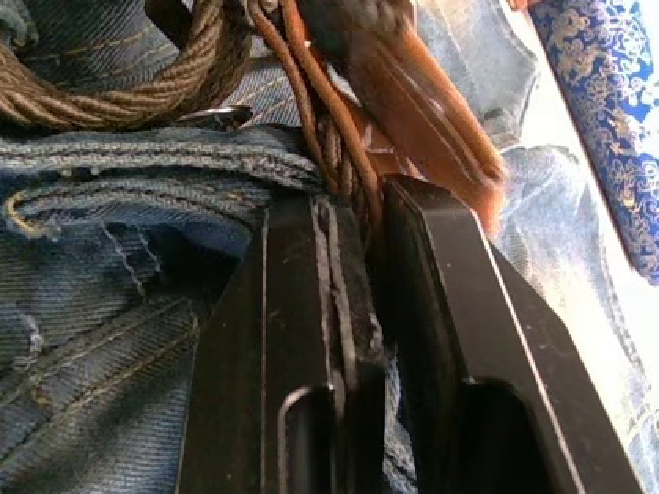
the spot at pixel (231,381) vs the spot at pixel (98,200), which is further away -> The spot at pixel (98,200).
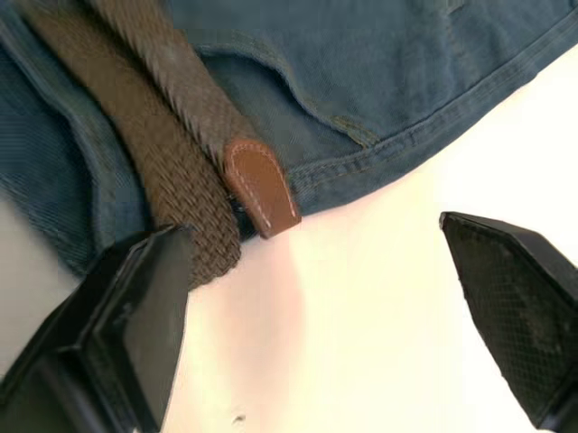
the spot at pixel (365,257) vs the spot at pixel (526,253), which is further away -> The spot at pixel (365,257).
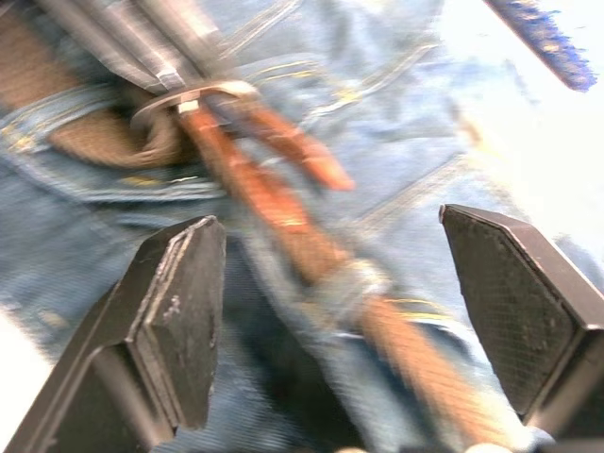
the spot at pixel (386,173) vs the spot at pixel (65,322), which is further away -> The spot at pixel (386,173).
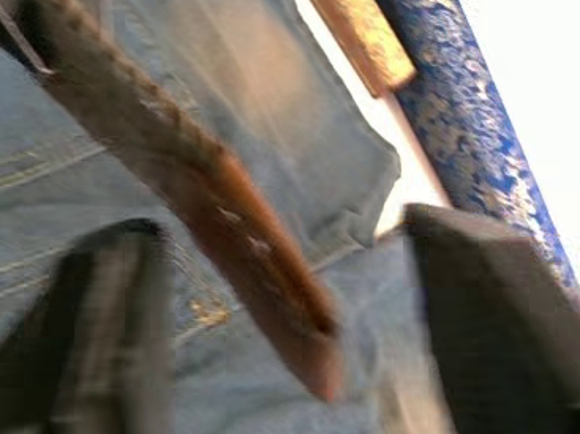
the spot at pixel (446,19) vs the spot at pixel (359,340), which is further away -> The spot at pixel (446,19).
